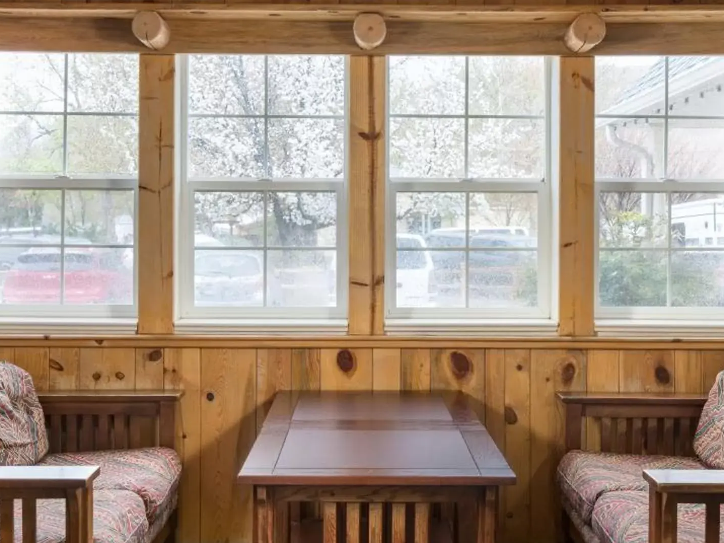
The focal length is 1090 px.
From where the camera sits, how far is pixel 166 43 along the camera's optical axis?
4.51 m

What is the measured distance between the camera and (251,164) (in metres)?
4.69

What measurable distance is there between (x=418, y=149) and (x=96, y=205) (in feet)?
4.56

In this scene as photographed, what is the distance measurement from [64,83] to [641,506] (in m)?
2.92

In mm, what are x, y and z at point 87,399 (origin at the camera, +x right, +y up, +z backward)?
(-1106, -518, -4386)

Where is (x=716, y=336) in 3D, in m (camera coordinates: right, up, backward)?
(1.48, -0.27, -4.55)

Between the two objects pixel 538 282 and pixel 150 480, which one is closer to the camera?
pixel 150 480

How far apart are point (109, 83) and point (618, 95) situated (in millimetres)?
2155

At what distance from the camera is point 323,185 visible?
15.3ft

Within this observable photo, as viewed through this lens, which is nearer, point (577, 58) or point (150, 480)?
point (150, 480)

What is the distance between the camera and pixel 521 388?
4.54 m

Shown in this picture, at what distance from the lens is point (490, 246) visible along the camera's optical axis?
4.70 m

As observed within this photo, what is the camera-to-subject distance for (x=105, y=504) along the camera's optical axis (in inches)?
135

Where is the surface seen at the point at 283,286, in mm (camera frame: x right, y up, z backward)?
(-337, -67, -4684)

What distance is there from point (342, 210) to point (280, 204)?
0.27m

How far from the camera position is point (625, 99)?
4.69m

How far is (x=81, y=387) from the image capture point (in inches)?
179

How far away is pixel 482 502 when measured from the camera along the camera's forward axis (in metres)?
2.92

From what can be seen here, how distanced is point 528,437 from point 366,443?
1382mm

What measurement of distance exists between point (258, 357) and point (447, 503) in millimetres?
1134
